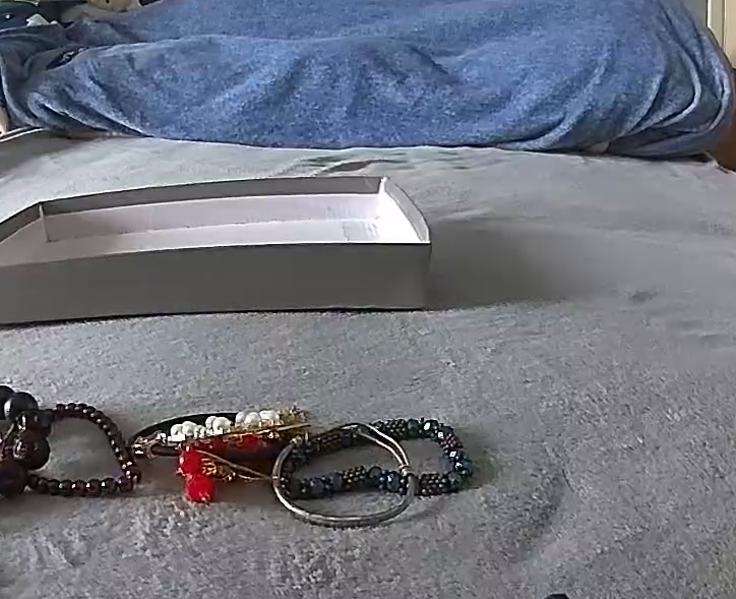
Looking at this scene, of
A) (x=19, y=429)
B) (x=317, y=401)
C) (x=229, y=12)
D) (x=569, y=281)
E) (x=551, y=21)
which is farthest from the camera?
(x=229, y=12)

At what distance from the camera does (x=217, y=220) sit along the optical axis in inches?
19.48

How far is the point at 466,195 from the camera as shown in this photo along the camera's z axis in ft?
1.984

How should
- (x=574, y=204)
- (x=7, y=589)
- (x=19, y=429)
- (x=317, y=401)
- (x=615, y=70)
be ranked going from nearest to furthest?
(x=7, y=589)
(x=19, y=429)
(x=317, y=401)
(x=574, y=204)
(x=615, y=70)

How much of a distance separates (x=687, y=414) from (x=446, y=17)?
989 millimetres

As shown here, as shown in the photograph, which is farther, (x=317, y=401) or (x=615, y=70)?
(x=615, y=70)

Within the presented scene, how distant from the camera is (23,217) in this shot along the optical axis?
0.448 metres

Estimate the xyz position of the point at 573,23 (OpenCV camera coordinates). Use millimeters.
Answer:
(360, -482, 963)

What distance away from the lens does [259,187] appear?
49.4 centimetres

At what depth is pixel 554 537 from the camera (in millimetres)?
186

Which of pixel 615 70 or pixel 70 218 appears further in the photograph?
pixel 615 70

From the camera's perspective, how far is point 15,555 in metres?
0.163

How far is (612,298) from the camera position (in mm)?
380

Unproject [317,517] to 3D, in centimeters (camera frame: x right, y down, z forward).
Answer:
(-1.5, 6.8, 18.8)

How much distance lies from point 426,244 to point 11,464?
0.225m

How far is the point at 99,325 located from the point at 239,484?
6.52 inches

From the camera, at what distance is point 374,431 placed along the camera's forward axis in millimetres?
231

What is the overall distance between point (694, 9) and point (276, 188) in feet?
6.239

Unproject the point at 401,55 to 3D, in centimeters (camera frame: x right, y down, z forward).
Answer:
(6.7, -41.9, 101.6)

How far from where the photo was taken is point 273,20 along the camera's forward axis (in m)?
1.167

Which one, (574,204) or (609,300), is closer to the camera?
(609,300)

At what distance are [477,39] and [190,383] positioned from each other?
960 millimetres

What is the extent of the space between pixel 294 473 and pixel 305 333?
0.364 ft
